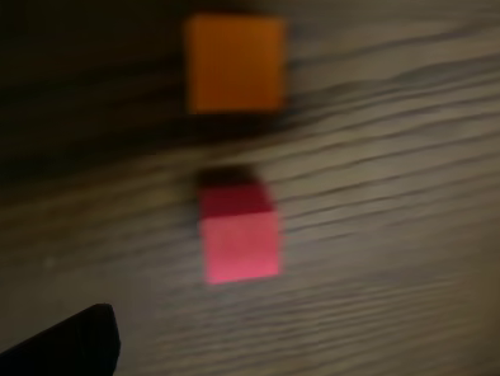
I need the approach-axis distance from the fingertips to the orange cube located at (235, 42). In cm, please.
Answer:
5.0 centimetres from the fingertips.
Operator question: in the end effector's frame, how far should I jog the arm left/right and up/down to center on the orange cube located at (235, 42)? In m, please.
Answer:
Move the gripper 0.024 metres left and 0.058 metres up.
